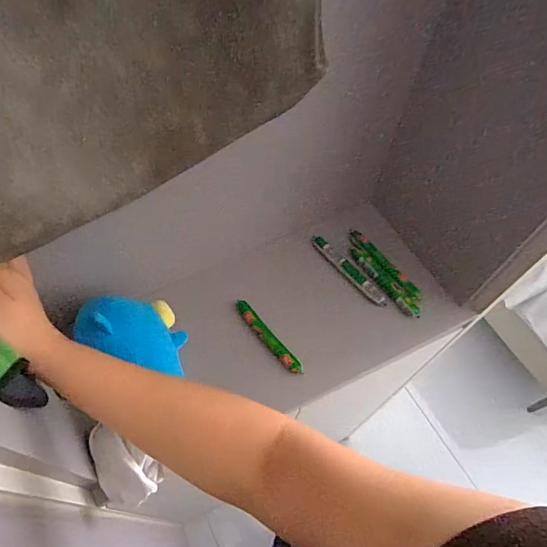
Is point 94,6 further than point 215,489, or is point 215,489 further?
point 215,489

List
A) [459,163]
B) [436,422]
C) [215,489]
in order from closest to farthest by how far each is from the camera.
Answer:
1. [215,489]
2. [459,163]
3. [436,422]

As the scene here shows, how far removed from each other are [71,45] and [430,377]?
1975mm

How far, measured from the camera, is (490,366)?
163.0 cm

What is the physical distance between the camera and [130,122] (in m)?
0.34

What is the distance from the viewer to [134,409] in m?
0.33

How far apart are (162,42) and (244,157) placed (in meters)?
0.36

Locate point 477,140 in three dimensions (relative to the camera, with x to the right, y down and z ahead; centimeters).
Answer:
(24.0, -15.4, 57.0)

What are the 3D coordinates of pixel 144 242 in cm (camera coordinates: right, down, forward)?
(-20.8, -4.7, 67.3)

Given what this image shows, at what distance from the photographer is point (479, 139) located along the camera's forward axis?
22.30 inches

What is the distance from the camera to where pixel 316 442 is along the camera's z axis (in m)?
0.30

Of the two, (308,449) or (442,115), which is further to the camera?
(442,115)

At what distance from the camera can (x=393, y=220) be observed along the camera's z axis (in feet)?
2.34

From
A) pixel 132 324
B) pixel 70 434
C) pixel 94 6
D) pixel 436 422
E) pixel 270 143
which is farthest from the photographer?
pixel 436 422

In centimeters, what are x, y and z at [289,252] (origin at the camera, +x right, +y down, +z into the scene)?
(2.0, -2.8, 68.8)

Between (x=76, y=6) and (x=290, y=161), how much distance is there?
429mm

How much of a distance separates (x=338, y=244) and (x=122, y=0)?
47.3 centimetres

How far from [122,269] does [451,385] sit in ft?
5.37

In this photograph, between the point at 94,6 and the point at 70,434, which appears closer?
the point at 94,6

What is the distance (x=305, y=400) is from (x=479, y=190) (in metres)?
0.36

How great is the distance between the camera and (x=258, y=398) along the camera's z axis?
664 millimetres

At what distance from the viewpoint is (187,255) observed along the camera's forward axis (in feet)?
2.25

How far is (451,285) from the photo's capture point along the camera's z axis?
2.170ft
